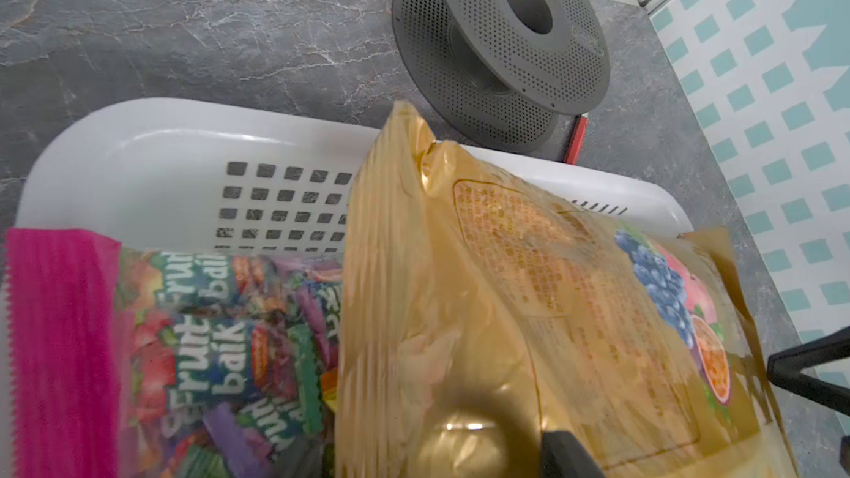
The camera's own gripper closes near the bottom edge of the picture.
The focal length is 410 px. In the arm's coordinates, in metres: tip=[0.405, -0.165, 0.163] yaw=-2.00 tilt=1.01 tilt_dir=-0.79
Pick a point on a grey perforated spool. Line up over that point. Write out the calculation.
Grey perforated spool: at (549, 63)
Where the gripper would land: (427, 459)
Error right in the picture ≈ 0.157 m
Error up in the picture ≈ 0.262 m
Picture right, in the arm's axes = (cos(yaw), sin(yaw)) = (cos(-2.00), sin(-2.00)) = (-0.416, -0.909)
Picture up, in the arm's axes = (-sin(yaw), cos(yaw)) = (0.909, -0.416)
Move = error right × picture right + error up × picture up = 0.157 × (-0.416, -0.909) + 0.262 × (0.909, -0.416) = (0.173, -0.252) m
Target = tip + move = (0.405, -0.165) + (0.173, -0.252) = (0.578, -0.417) m
Distance to move = √(0.173² + (-0.252)²) = 0.306 m
Lined up to begin with (within 0.02 m)? 0.306 ≥ 0.02, so no
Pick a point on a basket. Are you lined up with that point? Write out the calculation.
Basket: at (166, 172)
Where the gripper would land: (427, 459)
Error right in the picture ≈ -0.073 m
Error up in the picture ≈ 0.082 m
Picture right, in the arm's axes = (cos(yaw), sin(yaw)) = (cos(-2.00), sin(-2.00)) = (-0.416, -0.909)
Picture up, in the arm's axes = (-sin(yaw), cos(yaw)) = (0.909, -0.416)
Move = error right × picture right + error up × picture up = -0.073 × (-0.416, -0.909) + 0.082 × (0.909, -0.416) = (0.105, 0.032) m
Target = tip + move = (0.405, -0.165) + (0.105, 0.032) = (0.510, -0.133) m
Distance to move = √(0.105² + 0.032²) = 0.110 m
Lined up (within 0.02 m)? 0.110 ≥ 0.02, so no
